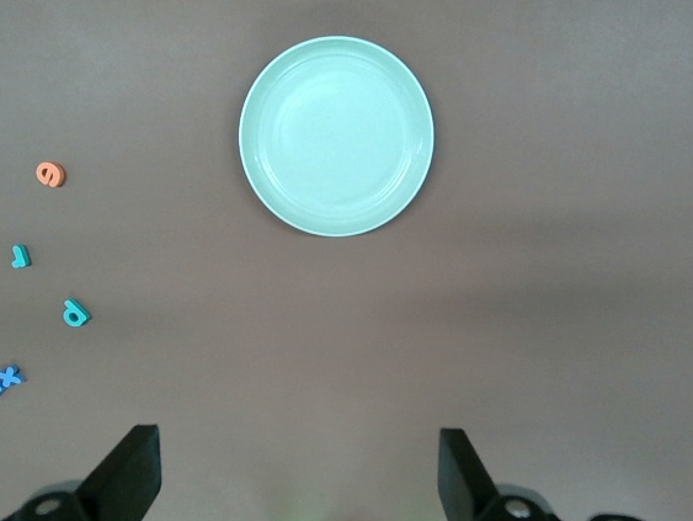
Say how far the point at (x=21, y=288) is from the point at (x=554, y=76). [m] Leave out the unit. Answer: 0.642
How far does the point at (x=576, y=79) lie from the point of view of this shot? [m] Leave out the unit. Answer: 0.494
Is the point at (x=355, y=157) set back farther from the camera than the point at (x=202, y=435)? Answer: nope
Can you tell how far the point at (x=554, y=76) is from the camera? [m] Leave out the unit. Answer: 0.493
How far away from the viewer does the point at (x=616, y=234) sit? [m] Leave out the unit. Answer: 0.540
What is the distance between the camera and the point at (x=521, y=309)? [m] Leave out the unit. Answer: 0.564
If I drew a straight line from the point at (x=202, y=435) to the point at (x=521, y=309), how long would it be? [m] Leave out the unit. Answer: 0.430
Taking depth into account, what's the distance between the point at (x=616, y=234) and the point at (x=355, y=157)? [m] Leave out the unit. Answer: 0.307
